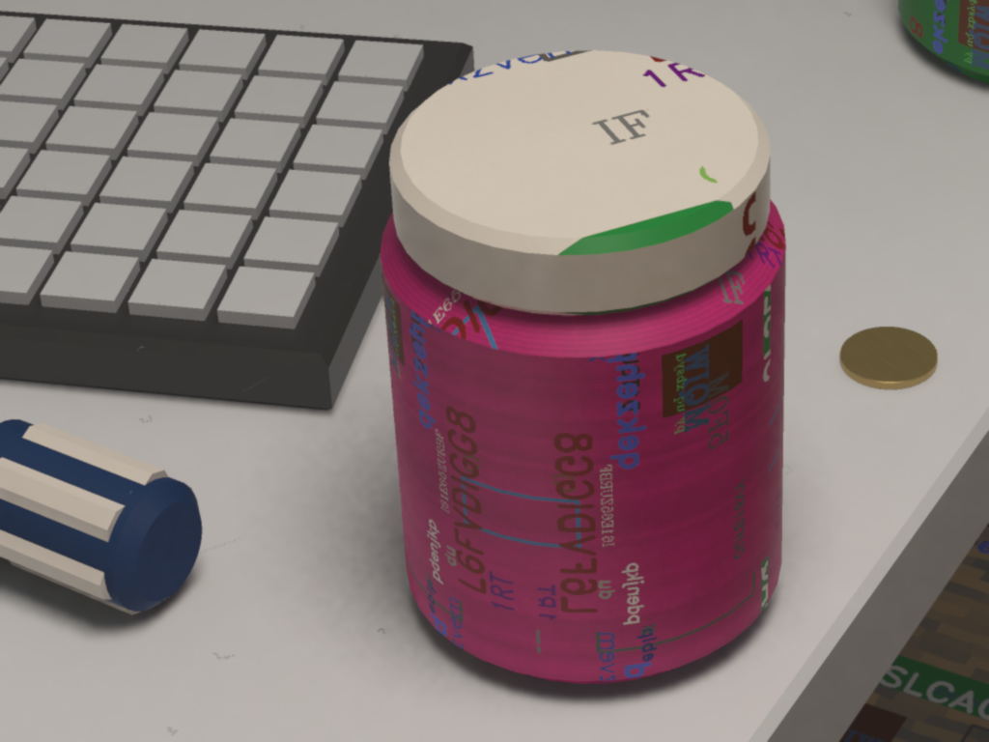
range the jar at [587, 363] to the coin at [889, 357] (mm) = 137
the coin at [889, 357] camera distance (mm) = 597
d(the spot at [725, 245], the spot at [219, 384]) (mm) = 151
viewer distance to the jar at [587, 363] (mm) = 476
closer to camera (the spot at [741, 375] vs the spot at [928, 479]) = spot at [741, 375]
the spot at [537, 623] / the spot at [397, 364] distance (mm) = 51
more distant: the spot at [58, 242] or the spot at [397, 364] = spot at [58, 242]
